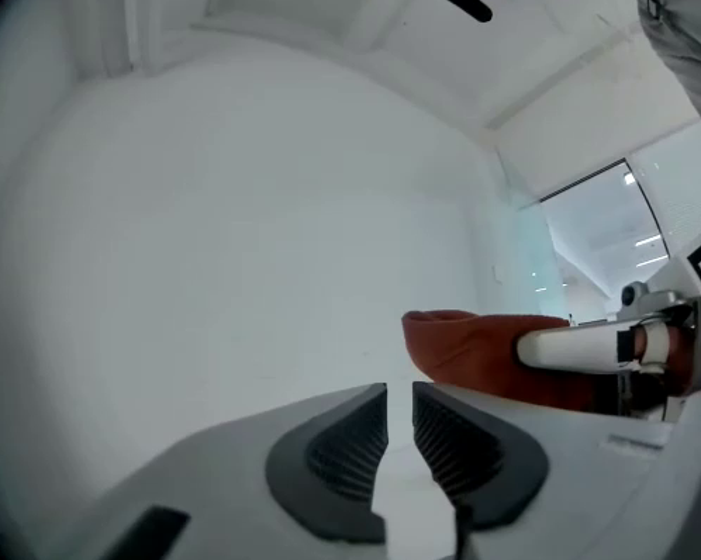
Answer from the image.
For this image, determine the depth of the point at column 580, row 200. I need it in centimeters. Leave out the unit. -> 123.1
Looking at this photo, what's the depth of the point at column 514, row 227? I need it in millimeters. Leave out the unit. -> 1119
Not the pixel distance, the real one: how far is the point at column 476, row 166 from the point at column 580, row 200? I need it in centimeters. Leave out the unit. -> 133.9
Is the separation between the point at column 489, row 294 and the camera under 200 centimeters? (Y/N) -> Y
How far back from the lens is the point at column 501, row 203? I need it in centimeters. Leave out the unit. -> 113.4
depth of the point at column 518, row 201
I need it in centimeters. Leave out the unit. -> 126.3
